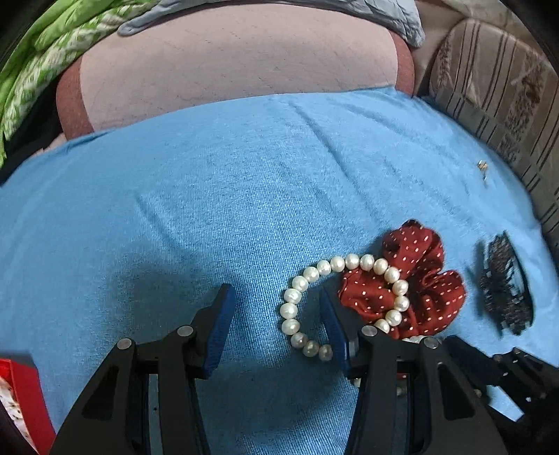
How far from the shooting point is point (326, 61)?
0.288 metres

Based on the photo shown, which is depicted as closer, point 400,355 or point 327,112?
point 400,355

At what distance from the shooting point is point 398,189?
0.176 metres

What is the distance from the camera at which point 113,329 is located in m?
0.097

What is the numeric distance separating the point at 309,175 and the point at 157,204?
12.8cm

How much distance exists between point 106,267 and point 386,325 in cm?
18.4

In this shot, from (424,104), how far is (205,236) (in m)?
0.543

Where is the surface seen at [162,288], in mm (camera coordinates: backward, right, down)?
(-117, -72, 34)

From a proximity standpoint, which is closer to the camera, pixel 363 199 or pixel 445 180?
pixel 363 199

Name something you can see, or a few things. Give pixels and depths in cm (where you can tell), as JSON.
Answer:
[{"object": "white pearl bracelet", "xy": [293, 308]}, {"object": "red box", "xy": [21, 391]}, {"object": "red polka-dot scrunchie", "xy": [419, 280], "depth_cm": 10.6}, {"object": "blue cloth", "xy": [209, 209], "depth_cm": 15.2}]

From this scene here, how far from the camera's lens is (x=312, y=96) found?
289 mm

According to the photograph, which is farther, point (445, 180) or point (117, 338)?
point (445, 180)

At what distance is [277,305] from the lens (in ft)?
0.388

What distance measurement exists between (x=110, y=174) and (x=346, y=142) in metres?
0.260

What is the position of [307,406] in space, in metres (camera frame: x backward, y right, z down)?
(-0.087, 0.015, 0.092)

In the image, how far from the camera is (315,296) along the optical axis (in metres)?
0.122

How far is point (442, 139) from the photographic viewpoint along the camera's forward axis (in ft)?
0.824

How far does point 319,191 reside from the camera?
16.7 centimetres
